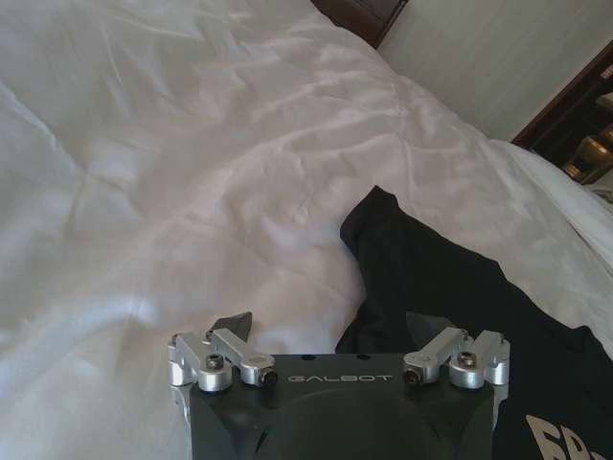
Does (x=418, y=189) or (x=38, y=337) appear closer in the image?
(x=38, y=337)

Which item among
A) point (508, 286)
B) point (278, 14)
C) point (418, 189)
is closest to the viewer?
point (508, 286)

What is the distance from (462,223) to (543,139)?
333.4cm

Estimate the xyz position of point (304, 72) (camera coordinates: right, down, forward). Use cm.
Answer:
(-0.8, -28.8, 66.5)

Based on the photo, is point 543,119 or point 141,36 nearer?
point 141,36

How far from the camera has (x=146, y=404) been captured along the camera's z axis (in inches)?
6.31

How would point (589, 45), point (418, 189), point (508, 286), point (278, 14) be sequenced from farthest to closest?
point (589, 45) → point (278, 14) → point (418, 189) → point (508, 286)

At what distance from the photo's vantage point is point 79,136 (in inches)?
9.62

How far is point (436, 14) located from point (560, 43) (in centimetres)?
103.0

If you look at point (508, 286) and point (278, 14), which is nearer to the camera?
point (508, 286)

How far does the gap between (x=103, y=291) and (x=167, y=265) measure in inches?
1.47

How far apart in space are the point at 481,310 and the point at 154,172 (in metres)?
0.313

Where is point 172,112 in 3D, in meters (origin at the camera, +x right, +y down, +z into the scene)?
(-0.122, -0.110, 0.337)

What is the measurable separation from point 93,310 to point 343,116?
1.664 ft

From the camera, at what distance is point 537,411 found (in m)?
0.326

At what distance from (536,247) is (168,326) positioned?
2.271 feet

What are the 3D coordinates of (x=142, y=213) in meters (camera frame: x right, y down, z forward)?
(-0.108, -0.014, 0.244)

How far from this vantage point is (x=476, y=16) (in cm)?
297.1

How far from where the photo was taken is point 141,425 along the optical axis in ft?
0.506

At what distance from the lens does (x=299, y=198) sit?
1.125 ft

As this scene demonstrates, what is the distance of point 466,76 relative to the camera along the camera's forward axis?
3216 millimetres

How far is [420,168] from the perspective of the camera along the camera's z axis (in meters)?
0.614

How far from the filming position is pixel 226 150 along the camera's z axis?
354 millimetres
